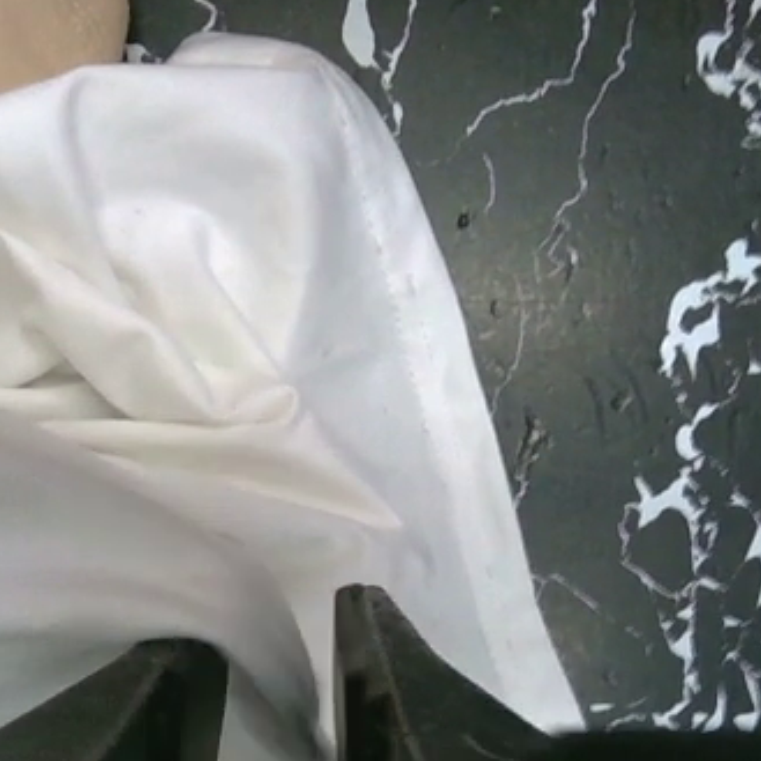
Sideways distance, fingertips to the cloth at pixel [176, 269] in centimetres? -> left by 2.8
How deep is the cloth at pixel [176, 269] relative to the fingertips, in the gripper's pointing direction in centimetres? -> 10.6
